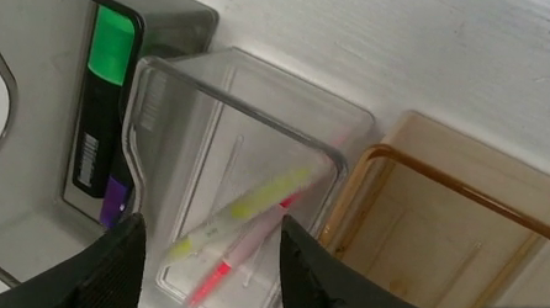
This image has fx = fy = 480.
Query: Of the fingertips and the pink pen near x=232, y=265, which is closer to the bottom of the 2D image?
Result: the pink pen near x=232, y=265
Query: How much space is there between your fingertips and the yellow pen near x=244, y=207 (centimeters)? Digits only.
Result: 9.6
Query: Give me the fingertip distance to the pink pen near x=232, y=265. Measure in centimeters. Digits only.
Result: 11.6
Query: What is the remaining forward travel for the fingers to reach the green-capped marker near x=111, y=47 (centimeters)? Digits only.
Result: 10.7
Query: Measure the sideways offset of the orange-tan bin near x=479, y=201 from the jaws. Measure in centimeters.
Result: right by 7.4
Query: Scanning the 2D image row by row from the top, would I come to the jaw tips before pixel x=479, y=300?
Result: yes
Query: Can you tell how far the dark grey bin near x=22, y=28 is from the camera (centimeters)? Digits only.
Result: 21.5
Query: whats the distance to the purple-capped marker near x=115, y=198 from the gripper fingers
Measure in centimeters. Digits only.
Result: 12.0
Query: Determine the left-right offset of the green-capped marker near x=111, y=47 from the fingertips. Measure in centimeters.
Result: left by 5.1
